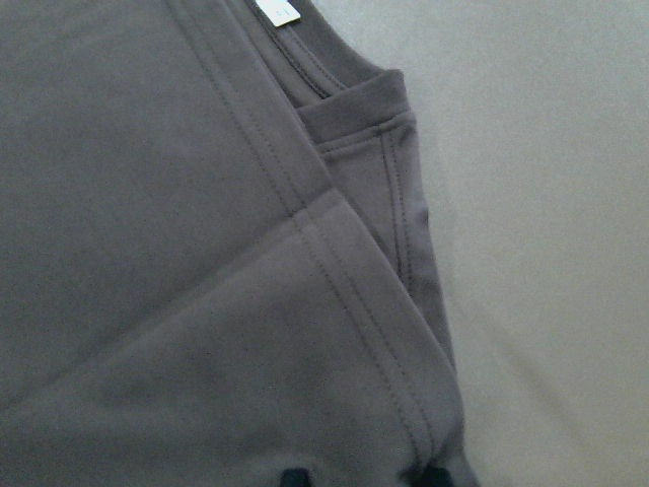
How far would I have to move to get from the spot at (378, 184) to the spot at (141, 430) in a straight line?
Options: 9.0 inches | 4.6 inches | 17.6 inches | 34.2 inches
4.6 inches
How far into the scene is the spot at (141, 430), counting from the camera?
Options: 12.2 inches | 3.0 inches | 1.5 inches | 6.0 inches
6.0 inches
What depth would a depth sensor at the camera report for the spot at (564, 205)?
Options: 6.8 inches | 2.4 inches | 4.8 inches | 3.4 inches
6.8 inches
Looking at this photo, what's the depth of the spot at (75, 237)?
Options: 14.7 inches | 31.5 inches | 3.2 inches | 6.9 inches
6.9 inches
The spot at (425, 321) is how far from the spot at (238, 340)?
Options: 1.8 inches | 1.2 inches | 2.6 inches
2.6 inches
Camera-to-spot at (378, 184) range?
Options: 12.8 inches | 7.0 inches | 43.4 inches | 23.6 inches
7.0 inches
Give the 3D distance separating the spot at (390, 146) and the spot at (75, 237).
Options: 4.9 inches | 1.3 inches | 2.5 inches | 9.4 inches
4.9 inches
